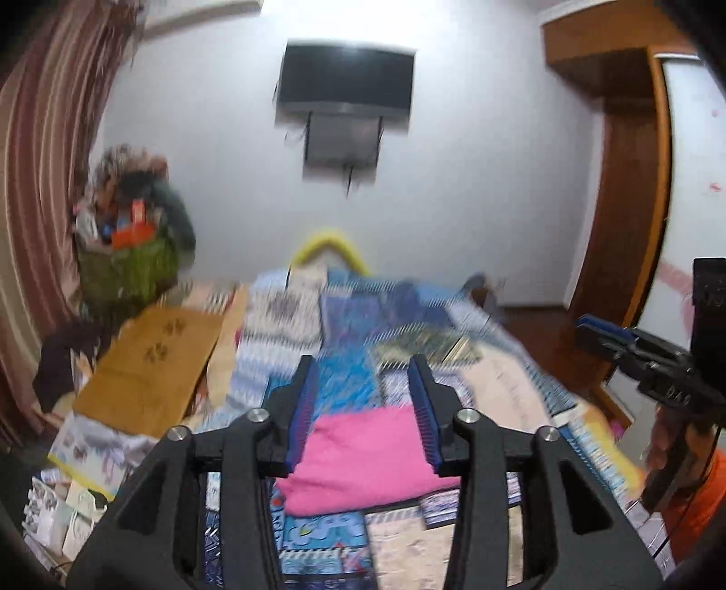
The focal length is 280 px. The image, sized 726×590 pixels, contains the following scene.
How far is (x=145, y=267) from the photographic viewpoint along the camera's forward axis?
1119mm

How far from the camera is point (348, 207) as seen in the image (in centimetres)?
156.1

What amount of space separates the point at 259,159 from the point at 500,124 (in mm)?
1531

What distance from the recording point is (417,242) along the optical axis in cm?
171.1

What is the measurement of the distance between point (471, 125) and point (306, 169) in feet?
3.473

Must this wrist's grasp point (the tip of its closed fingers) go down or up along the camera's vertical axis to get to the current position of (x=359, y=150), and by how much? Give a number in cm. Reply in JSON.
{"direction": "up", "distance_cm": 80.0}

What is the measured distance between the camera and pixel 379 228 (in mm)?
1640

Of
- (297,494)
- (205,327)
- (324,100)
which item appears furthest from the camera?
(324,100)

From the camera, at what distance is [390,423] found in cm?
38.7

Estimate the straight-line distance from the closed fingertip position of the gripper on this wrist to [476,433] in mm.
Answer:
71

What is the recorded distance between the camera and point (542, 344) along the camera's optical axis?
5.566 ft

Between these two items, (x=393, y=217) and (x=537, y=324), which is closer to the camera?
(x=393, y=217)

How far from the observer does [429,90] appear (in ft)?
4.286

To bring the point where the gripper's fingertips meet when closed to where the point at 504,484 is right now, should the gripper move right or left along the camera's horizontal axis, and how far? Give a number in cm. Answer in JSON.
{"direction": "right", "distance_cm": 3.3}

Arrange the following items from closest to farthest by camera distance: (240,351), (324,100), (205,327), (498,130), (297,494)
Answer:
(297,494), (240,351), (205,327), (324,100), (498,130)

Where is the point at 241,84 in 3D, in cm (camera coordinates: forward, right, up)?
(115.1, -70.2, 119.3)

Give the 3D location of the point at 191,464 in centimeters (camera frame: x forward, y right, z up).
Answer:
(5.5, -4.8, -4.7)

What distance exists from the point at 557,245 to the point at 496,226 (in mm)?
708

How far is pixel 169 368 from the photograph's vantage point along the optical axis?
1.809ft

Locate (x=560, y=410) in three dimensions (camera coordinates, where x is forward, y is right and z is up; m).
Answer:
(0.436, 0.408, -0.245)

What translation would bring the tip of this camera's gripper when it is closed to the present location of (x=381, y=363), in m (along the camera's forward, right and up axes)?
(0.413, 0.034, -0.106)

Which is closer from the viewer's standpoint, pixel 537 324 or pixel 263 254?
pixel 263 254

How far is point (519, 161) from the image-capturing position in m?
1.554

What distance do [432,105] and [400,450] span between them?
67.33 inches

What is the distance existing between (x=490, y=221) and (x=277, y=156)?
1415 mm

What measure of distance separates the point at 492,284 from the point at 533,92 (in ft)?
4.988
